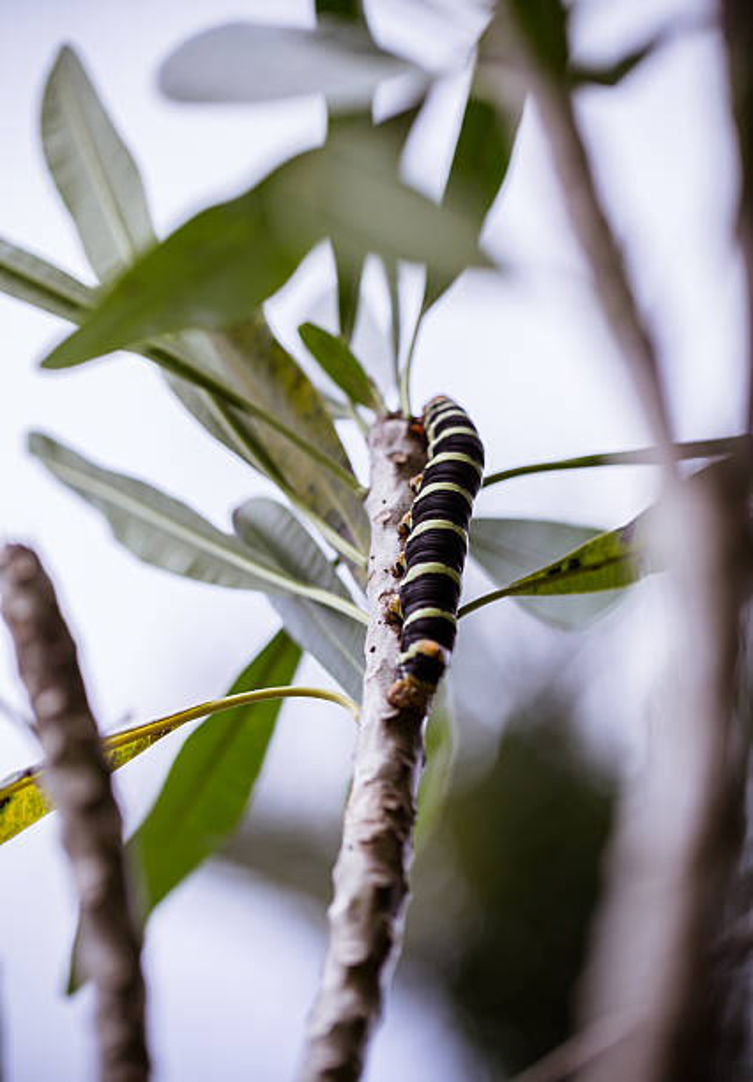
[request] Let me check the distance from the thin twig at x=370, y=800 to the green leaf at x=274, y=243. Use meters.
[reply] 0.173 m.
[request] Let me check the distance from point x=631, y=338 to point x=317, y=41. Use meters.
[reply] 0.295 m.
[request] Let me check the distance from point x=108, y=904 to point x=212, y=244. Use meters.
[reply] 0.222 m.
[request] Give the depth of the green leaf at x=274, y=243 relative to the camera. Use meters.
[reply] 0.458 m.
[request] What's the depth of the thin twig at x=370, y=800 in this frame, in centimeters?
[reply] 44.8 cm.
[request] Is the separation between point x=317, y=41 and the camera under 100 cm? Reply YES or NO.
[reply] YES.
